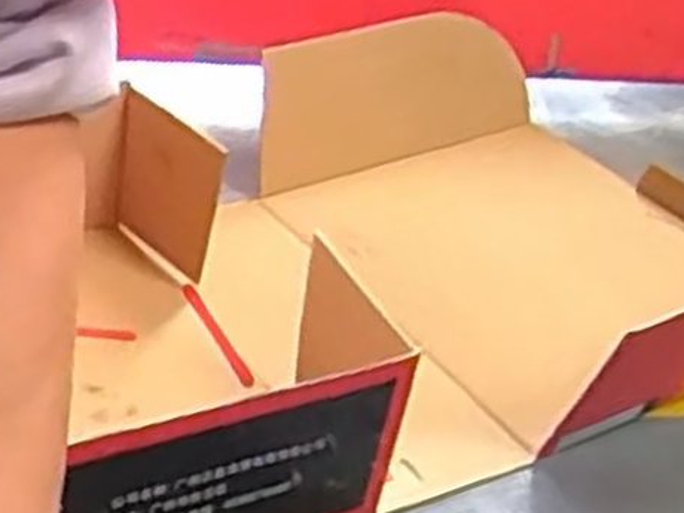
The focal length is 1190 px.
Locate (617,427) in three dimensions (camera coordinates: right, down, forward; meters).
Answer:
(0.134, 0.085, 0.602)

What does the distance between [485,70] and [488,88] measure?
0.041 feet

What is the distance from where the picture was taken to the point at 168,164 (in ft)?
2.060

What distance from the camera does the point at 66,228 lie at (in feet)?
1.106

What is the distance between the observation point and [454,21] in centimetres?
83.2

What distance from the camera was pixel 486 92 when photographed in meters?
0.828

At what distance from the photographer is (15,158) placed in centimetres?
32.6

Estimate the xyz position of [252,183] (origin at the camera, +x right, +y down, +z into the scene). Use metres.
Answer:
(-0.057, -0.044, 0.728)

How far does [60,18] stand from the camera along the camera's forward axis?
0.324 meters

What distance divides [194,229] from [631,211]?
294 mm

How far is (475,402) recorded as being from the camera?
59.9 cm

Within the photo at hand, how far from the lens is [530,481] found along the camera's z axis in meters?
0.566

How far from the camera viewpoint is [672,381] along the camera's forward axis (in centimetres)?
60.8

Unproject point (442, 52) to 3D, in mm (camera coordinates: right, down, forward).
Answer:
(66, -140, 834)
